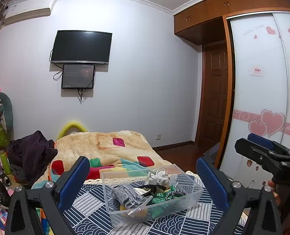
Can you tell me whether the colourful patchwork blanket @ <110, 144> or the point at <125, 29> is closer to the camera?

The colourful patchwork blanket @ <110, 144> is closer.

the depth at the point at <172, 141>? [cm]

Roughly 223.1 cm from the viewpoint.

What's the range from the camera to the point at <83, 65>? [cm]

Its depth is about 127.6 cm.

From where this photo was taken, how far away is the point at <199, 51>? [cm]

Its depth is about 214.2 cm.

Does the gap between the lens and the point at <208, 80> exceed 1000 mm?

Yes.

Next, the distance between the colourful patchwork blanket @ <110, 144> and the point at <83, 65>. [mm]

Around 1022 mm.

